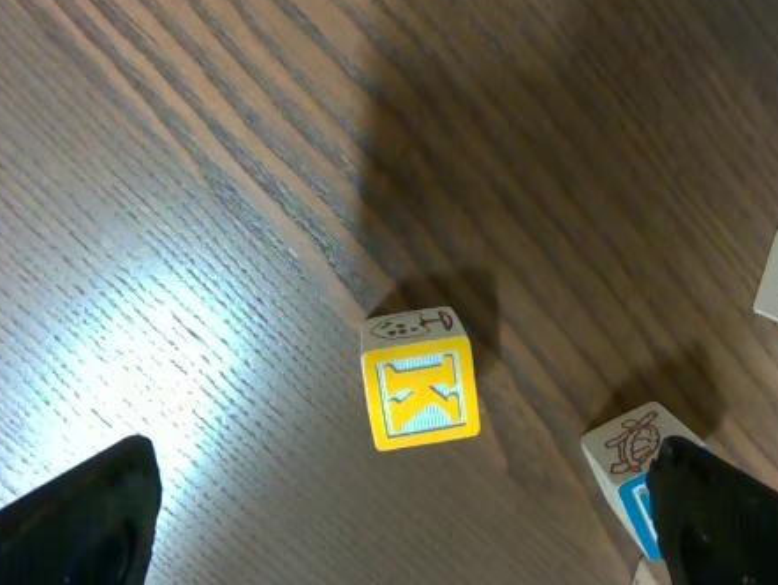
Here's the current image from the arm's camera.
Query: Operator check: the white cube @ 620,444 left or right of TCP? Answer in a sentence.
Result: To bring the tool in line with the white cube @ 620,444, nudge it right.
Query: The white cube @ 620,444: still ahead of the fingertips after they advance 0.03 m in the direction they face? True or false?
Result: True.
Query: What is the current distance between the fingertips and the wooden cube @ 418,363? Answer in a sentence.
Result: Distance from the claw tips to the wooden cube @ 418,363 is estimated at 0.060 m.
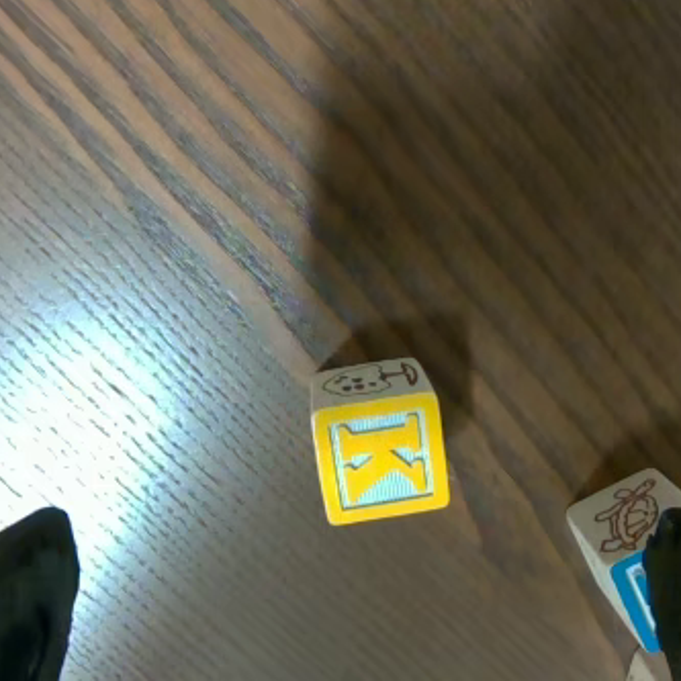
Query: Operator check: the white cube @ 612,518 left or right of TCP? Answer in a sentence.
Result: To bring the tool in line with the white cube @ 612,518, nudge it right.
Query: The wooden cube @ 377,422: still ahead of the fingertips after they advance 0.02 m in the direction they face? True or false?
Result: True.
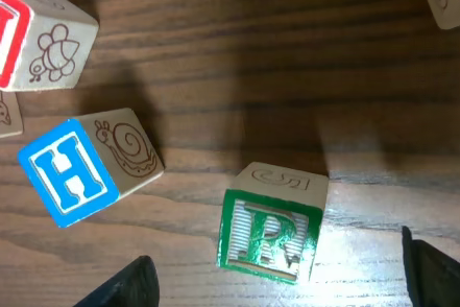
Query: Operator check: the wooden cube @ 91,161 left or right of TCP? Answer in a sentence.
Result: To bring the tool in line with the wooden cube @ 91,161, nudge it left.
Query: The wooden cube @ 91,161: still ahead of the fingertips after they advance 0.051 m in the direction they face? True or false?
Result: False.
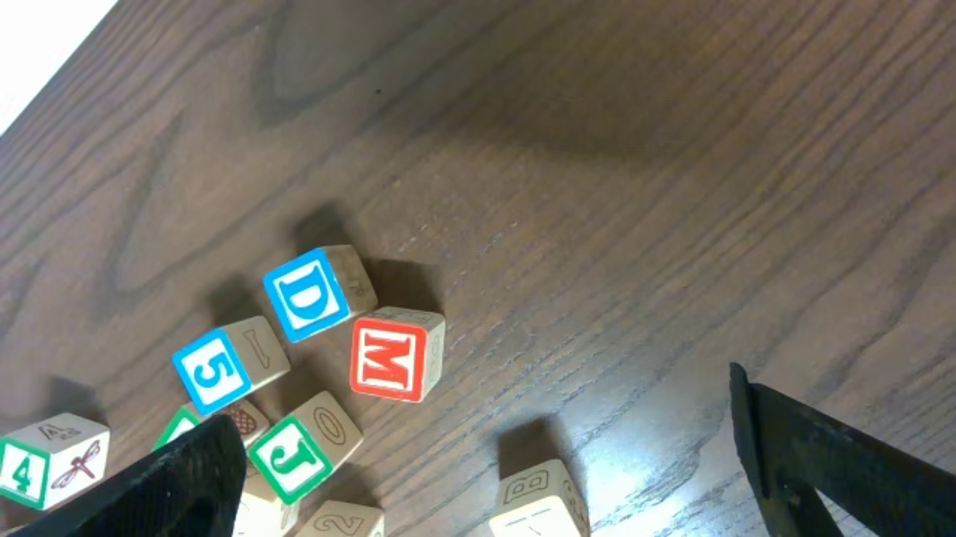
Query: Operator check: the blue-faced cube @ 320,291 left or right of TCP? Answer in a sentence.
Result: To bring the tool in line with the blue-faced cube @ 320,291, nudge it left.
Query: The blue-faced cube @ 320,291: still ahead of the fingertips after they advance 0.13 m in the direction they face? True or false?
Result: False.
